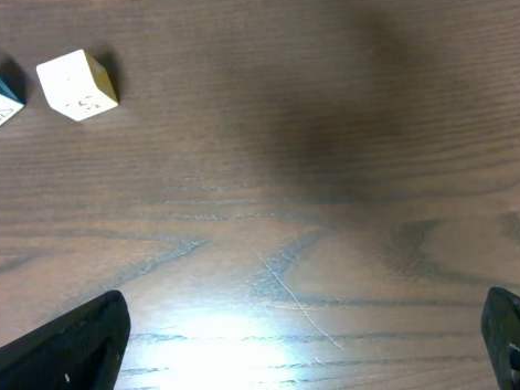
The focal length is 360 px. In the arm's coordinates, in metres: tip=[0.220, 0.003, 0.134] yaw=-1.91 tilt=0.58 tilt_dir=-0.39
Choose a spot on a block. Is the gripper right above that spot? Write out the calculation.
Block: pixel (74, 80)
Going straight down, the gripper lands at: (292, 275)
Error right in the picture ≈ -0.135 m
Error up in the picture ≈ 0.119 m
Picture right, in the arm's axes = (cos(yaw), sin(yaw)) = (cos(-1.91), sin(-1.91)) = (-0.333, -0.943)
Picture up, in the arm's axes = (-sin(yaw), cos(yaw)) = (0.943, -0.333)
Move = error right · picture right + error up · picture up = -0.135 · (-0.333, -0.943) + 0.119 · (0.943, -0.333) = (0.157, 0.088) m
Goal = tip + move = (0.220, 0.003) + (0.157, 0.088) = (0.377, 0.091) m
Length of the move = √(0.157² + 0.088²) = 0.180 m
Lined up (within 0.02 m)? 0.180 ≥ 0.02, so no
